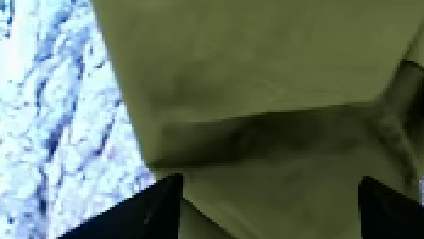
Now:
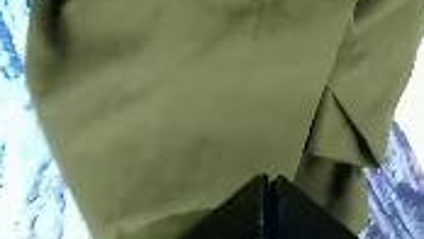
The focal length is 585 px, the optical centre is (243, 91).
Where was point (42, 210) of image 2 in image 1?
[54, 74]
